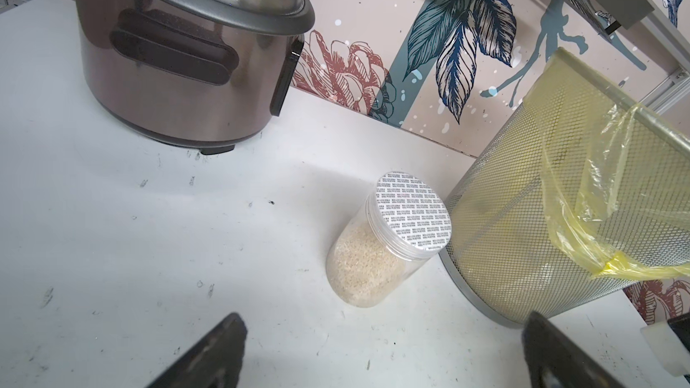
Is 'go right' good advice for getting the gripper to the steel rice cooker, judging by the camera view?

no

Is it wrong to say the steel rice cooker isn't to the right of the rice-filled jar?

no

In standard image coordinates, where y grows downward, which of the rice-filled jar or the steel rice cooker has the larger y value?

the rice-filled jar

